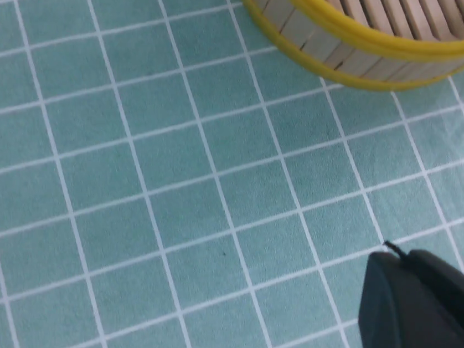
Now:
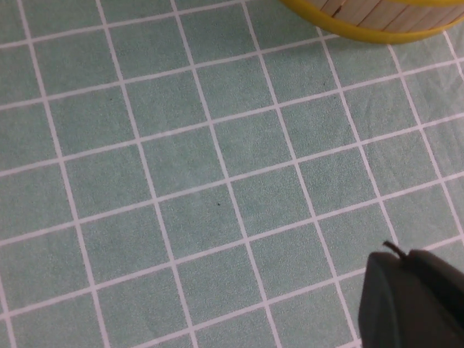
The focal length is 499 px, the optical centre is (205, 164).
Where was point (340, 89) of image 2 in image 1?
[344, 138]
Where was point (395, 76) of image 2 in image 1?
[398, 123]
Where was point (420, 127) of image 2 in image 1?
[424, 173]
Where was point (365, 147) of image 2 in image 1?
[369, 194]
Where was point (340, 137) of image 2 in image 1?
[344, 185]
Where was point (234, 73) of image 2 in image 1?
[240, 126]
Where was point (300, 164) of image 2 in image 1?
[305, 213]
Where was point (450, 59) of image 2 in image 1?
[455, 104]
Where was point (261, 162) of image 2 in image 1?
[266, 212]
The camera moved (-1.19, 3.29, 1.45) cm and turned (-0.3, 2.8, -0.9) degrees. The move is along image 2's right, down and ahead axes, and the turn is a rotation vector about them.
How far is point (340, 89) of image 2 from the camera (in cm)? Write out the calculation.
In image 1: (344, 138)
Lens distortion: small
Corrected for the turn = (344, 138) rotated by (0.3, -2.8, 0.9) degrees = (318, 138)
Parallax in y = 138 − 89 = 49 px
Pixels from centre = 138 − 164 = -26 px
Depth = (focal length × move down − pixels from centre × move ahead) ÷ parallax = (499 × 3.29 − (-26) × 1.45) ÷ 49 = (1641.71 − (-37.7)) ÷ 49 = 1679.41 ÷ 49 = 34.3 cm
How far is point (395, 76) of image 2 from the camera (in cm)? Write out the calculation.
In image 1: (398, 123)
Lens distortion: small
Corrected for the turn = (398, 123) rotated by (0.3, -2.8, 0.9) degrees = (371, 124)
Parallax in y = 124 − 76 = 48 px
Pixels from centre = 124 − 164 = -40 px
Depth = (focal length × move down − pixels from centre × move ahead) ÷ parallax = (499 × 3.29 − (-40) × 1.45) ÷ 48 = (1641.71 − (-58)) ÷ 48 = 1699.71 ÷ 48 = 35.4 cm
